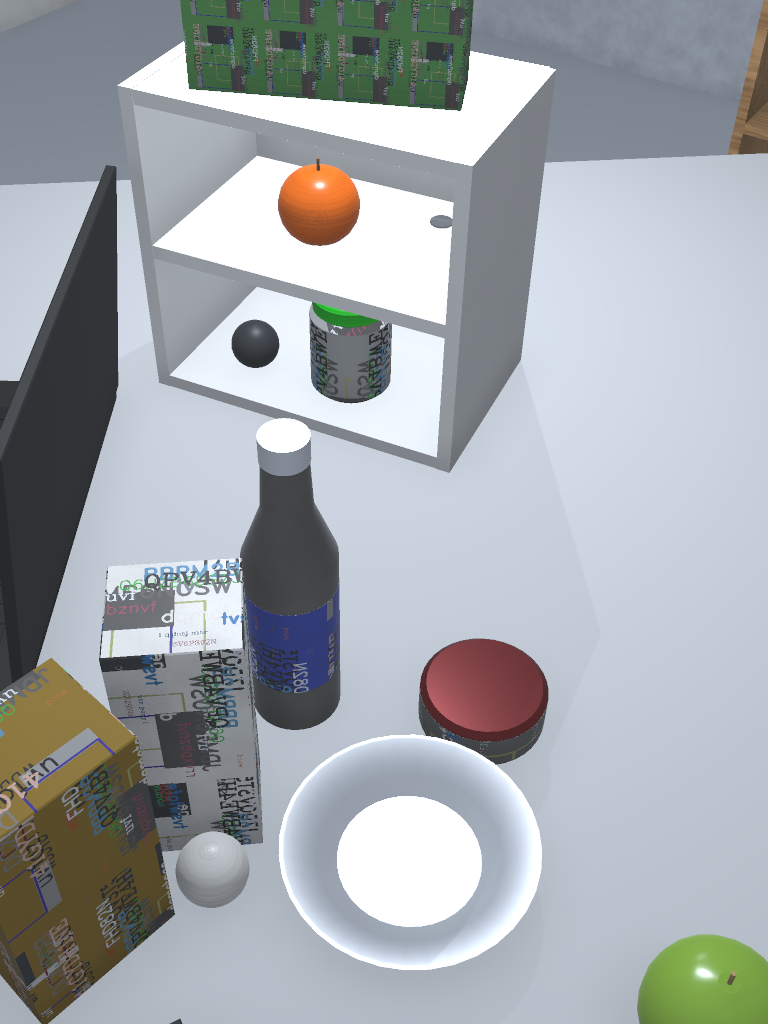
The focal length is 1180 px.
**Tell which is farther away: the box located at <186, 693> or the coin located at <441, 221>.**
the coin

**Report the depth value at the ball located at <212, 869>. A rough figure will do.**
0.67 m

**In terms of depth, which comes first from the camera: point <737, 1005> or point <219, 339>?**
point <737, 1005>

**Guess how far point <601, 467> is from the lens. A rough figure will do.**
0.99 m

